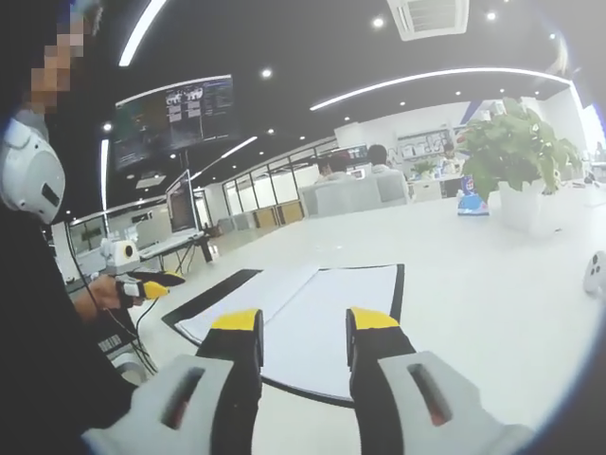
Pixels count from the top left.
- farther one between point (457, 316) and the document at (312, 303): The document at (312, 303).
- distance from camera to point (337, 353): 20cm.
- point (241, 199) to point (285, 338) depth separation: 492cm.
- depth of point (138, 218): 436cm.
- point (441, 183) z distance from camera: 237cm.
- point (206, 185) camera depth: 497cm.
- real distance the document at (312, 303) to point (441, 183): 294cm.
